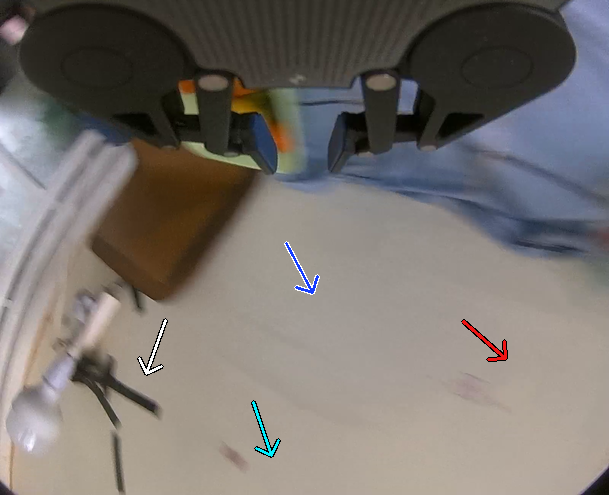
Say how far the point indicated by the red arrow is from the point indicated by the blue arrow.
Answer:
My estimate is 23.1 centimeters.
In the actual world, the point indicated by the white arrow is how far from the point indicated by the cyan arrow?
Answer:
Around 20.8 centimeters, point to point.
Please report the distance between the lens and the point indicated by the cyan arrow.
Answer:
Approximately 23.0 centimeters.
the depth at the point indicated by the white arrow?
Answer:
Somewhere near 32.1 centimeters.
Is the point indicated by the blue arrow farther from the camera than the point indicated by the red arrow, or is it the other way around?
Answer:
The point indicated by the blue arrow sits farther back.
